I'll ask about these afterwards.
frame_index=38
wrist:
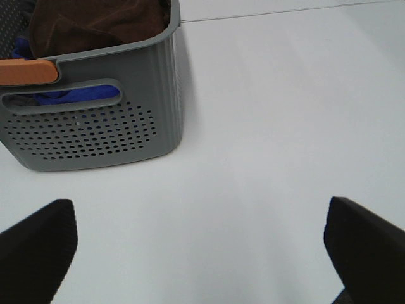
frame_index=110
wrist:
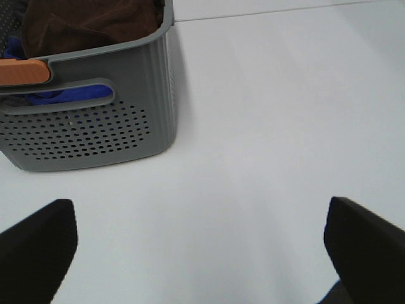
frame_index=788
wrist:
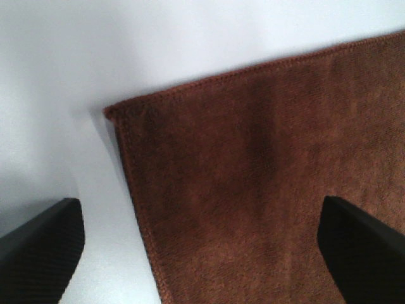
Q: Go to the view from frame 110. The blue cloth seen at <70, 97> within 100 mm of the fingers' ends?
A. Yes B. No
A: B
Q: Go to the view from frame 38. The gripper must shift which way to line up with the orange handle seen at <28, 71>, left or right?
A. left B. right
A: A
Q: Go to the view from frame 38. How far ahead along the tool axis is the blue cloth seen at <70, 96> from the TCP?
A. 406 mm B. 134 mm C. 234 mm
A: C
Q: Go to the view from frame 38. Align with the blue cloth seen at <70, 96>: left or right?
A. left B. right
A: A
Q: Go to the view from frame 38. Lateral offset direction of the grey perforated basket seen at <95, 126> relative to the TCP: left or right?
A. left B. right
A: A
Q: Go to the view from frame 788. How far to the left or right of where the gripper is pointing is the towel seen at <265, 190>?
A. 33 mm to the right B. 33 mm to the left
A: A
